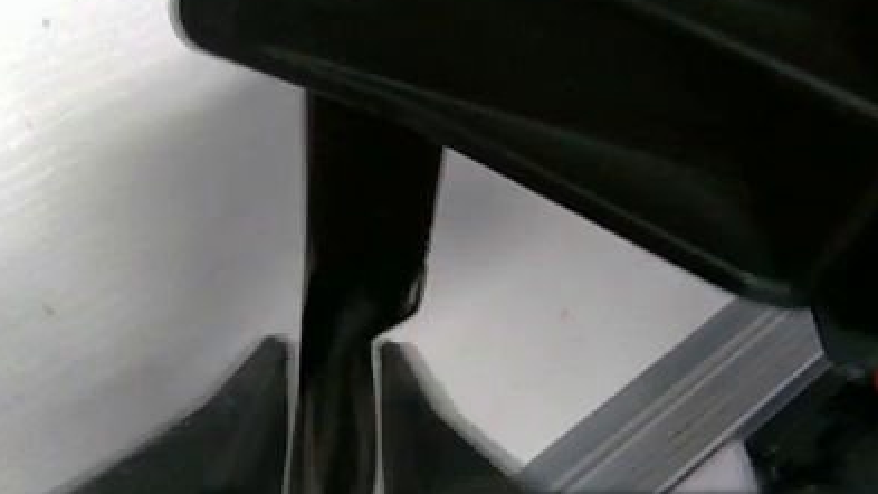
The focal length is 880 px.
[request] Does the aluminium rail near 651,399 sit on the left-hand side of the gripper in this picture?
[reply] nope
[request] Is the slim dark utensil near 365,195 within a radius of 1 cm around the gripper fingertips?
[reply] nope
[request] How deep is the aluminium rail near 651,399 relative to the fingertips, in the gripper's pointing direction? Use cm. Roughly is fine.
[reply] 9
